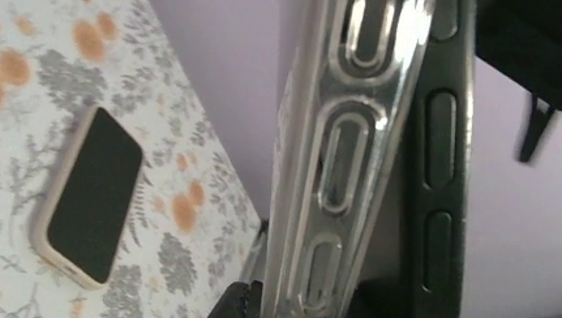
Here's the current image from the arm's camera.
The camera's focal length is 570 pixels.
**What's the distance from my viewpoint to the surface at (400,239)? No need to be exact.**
About 0.07 m

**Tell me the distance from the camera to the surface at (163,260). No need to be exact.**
About 0.54 m

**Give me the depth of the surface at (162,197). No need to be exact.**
About 0.56 m

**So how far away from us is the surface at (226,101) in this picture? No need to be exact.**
About 0.76 m

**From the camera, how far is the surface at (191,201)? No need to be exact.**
About 0.61 m

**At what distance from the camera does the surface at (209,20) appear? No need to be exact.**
About 0.71 m

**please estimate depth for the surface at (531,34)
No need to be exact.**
About 0.20 m

